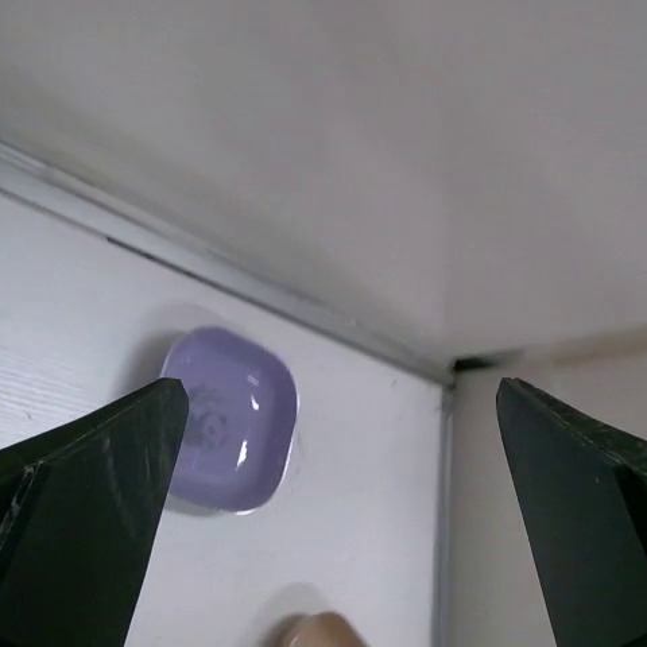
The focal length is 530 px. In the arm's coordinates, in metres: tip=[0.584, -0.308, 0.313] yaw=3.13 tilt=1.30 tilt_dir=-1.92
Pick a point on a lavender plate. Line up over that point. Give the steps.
Lavender plate: pixel (243, 401)
Where the gripper would land: (3, 433)
Error right in the image ≈ 0.184 m
Error up in the image ≈ 0.037 m
Image right, in the arm's axes = (cos(yaw), sin(yaw)) = (cos(3.13), sin(3.13)) = (-1.000, 0.012)
Image up, in the arm's axes = (-sin(yaw), cos(yaw)) = (-0.012, -1.000)
Move = error right · image right + error up · image up = 0.184 · (-1.000, 0.012) + 0.037 · (-0.012, -1.000) = (-0.184, -0.035) m
New position = tip + move = (0.584, -0.308) + (-0.184, -0.035) = (0.400, -0.343) m
Distance to move = √((-0.184)² + (-0.035)²) = 0.187 m
Already lined up (within 0.02 m)? 0.187 ≥ 0.02, so no
